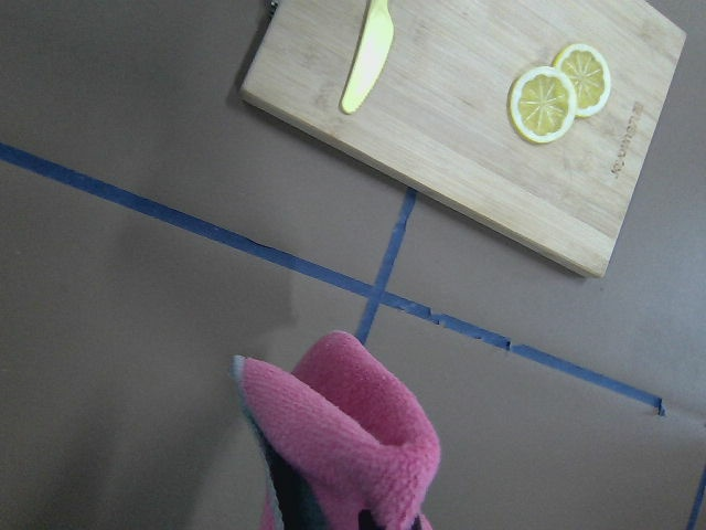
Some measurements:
* **pixel (x=697, y=507) z distance from camera:** 49.8 cm
* **pixel (x=626, y=440) depth (from camera):** 46.7 cm
* **depth reading for pixel (x=547, y=383):** 43.9 cm
* **pixel (x=420, y=29) farther than pixel (x=50, y=171) by:** 5.9 cm
* **lens-to-pixel (x=12, y=156) distance:** 31.1 cm
* **pixel (x=351, y=237) depth value:** 38.0 cm
